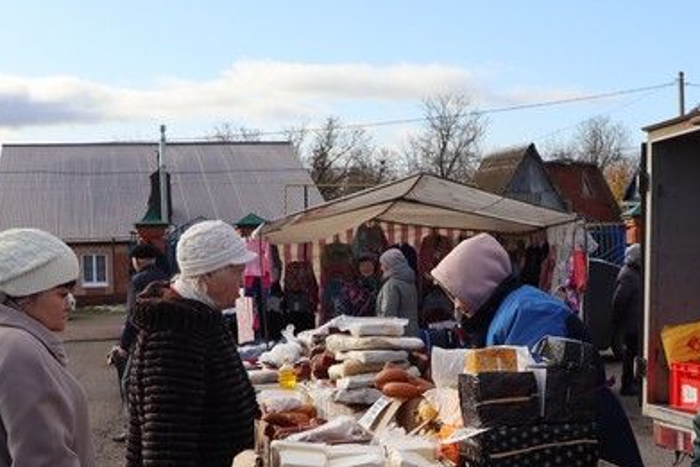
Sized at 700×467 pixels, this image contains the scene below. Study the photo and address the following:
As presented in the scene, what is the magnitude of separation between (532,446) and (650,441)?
27.2 ft

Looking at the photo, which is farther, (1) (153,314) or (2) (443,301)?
(2) (443,301)

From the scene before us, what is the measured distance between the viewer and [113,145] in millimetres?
52178

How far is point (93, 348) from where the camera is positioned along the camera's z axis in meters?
25.2

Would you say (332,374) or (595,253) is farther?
(595,253)

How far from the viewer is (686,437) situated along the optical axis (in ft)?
19.1

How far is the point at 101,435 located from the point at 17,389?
28.7 ft

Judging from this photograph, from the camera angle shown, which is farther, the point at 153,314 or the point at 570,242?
the point at 570,242

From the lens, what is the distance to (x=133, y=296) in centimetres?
964

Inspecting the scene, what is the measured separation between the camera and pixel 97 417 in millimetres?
13497

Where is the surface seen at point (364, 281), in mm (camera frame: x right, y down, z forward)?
(171, 565, 14053)

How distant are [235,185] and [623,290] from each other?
34709 mm

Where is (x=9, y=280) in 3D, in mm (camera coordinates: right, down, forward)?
(-1013, 144, 3697)

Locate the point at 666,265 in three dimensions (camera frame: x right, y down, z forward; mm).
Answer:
(1712, 171, 6437)

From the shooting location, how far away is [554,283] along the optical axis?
1315cm

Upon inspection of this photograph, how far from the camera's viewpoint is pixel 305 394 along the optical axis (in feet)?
19.2

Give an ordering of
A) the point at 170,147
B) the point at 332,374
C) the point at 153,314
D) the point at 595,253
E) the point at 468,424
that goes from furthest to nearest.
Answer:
1. the point at 170,147
2. the point at 595,253
3. the point at 332,374
4. the point at 153,314
5. the point at 468,424

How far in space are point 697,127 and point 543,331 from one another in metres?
1.96

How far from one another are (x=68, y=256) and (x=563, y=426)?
1.60m

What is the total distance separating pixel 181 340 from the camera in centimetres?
444

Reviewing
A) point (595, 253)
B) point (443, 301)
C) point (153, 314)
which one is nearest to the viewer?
point (153, 314)

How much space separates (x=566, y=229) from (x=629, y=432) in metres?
8.79

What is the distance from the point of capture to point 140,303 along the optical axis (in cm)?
434
